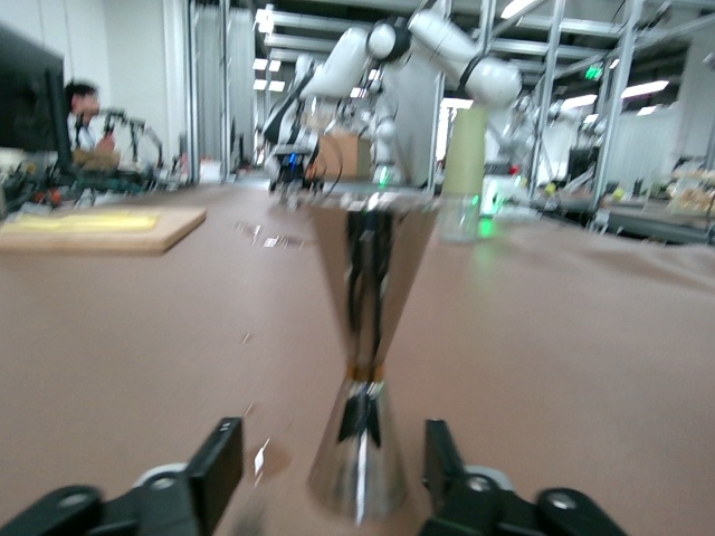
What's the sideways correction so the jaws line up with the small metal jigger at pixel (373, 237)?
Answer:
0.014 metres right
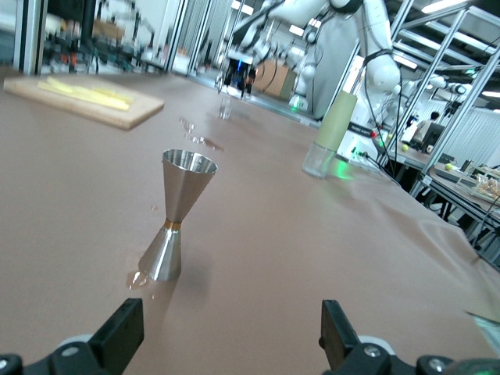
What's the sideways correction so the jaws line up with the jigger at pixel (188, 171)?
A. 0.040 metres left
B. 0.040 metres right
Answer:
A.
